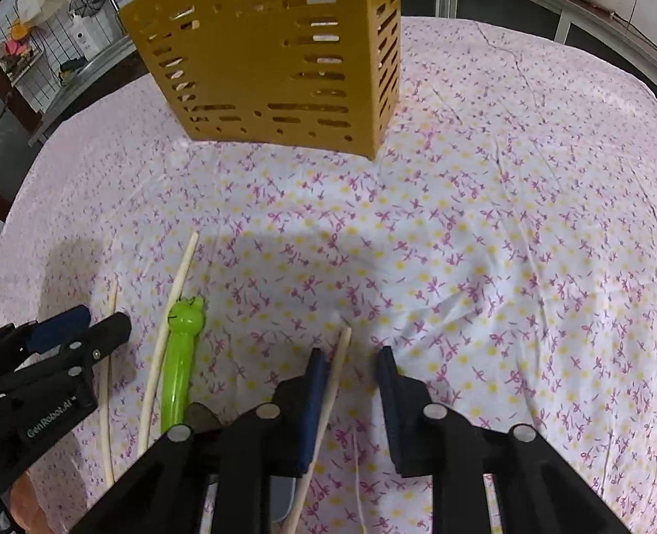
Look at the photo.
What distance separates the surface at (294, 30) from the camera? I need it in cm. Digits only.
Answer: 10.5
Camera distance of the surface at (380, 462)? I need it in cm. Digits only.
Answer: 10.4
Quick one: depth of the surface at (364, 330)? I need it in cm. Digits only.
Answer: 12.8
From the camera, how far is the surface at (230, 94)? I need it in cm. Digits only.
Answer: 15.3
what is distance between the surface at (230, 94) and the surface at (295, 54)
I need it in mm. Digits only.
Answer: 56
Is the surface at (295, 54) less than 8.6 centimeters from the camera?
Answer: No
